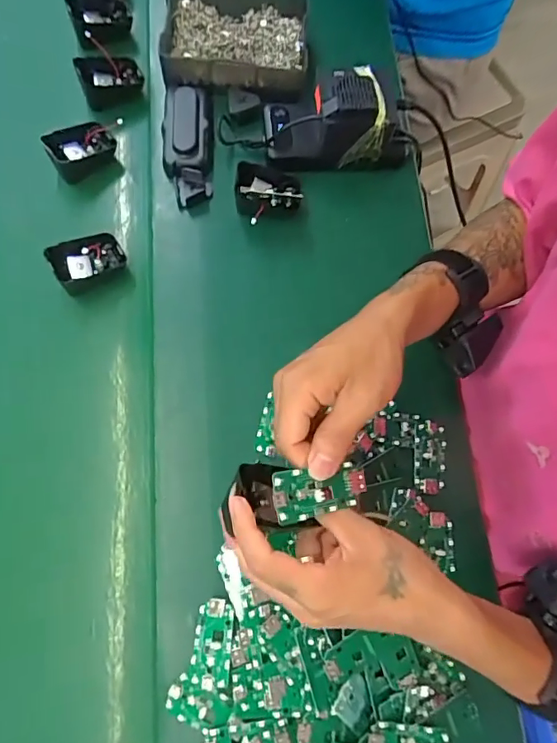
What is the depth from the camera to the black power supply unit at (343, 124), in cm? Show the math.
Opposite edges: (263, 118), (398, 118)
Real span parallel to the image plane ≈ 14.3 cm
Apparent span = 398 − 263 = 135 px
Focal length ≈ 490 px
Distance = focal length × real span ÷ apparent span = 490 × 14.3 ÷ 135 = 51.9 cm
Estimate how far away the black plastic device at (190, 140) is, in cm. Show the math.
Opposite edges: (187, 85), (186, 210)
Real span parallel to the image plane ≈ 13.3 cm
Apparent span = √((187 − 186)² + (210 − 85)²) = 125 px
Distance = focal length × real span ÷ apparent span = 490 × 13.3 ÷ 125 = 52.1 cm
